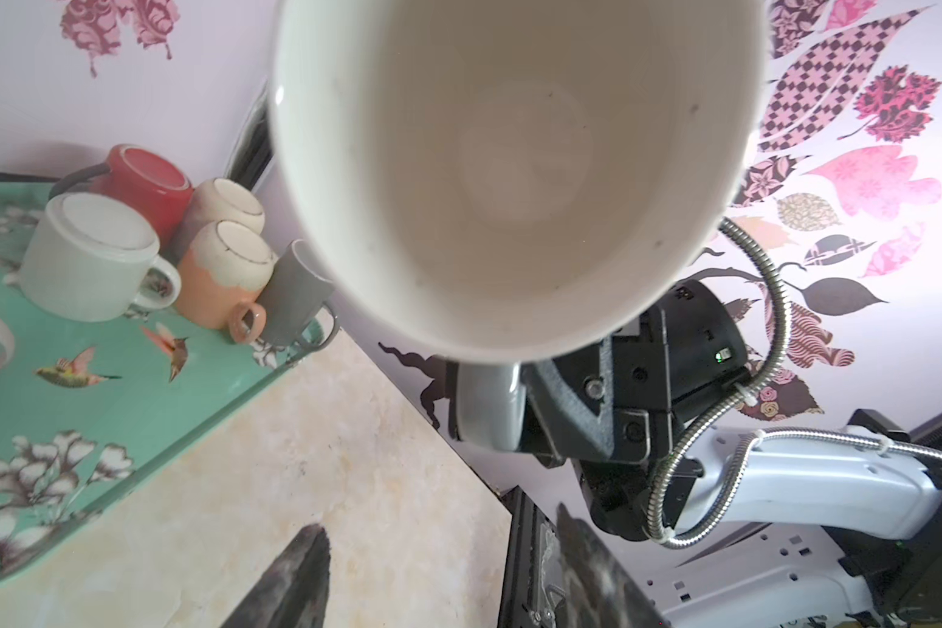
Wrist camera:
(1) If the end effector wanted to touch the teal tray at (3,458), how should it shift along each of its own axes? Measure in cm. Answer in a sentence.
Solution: In the end effector's own frame, reaching the teal tray at (3,458) takes a move of 29.5 cm to the left, 11.7 cm down and 14.8 cm forward.
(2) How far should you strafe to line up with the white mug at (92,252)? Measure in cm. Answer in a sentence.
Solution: Centering the tool tip on the white mug at (92,252) calls for a sideways translation of 28.8 cm to the left.
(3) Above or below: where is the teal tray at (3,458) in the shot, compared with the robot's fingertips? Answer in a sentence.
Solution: The teal tray at (3,458) appears above the robot's fingertips in the shot.
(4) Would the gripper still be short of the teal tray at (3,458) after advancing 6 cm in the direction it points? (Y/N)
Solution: Y
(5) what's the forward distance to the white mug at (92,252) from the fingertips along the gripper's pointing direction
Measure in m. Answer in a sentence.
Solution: Only counting the approach direction, the white mug at (92,252) is forward of the fingertip plane by 0.267 m.
